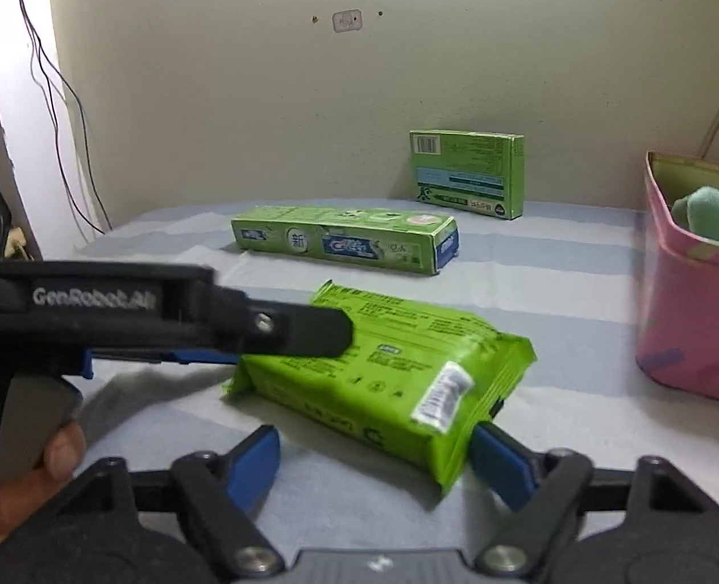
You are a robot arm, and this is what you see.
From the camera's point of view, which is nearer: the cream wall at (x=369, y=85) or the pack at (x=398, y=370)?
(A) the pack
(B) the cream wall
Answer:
A
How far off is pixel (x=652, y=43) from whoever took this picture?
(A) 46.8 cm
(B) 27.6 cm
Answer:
B
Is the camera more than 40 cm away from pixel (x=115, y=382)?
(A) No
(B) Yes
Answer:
A
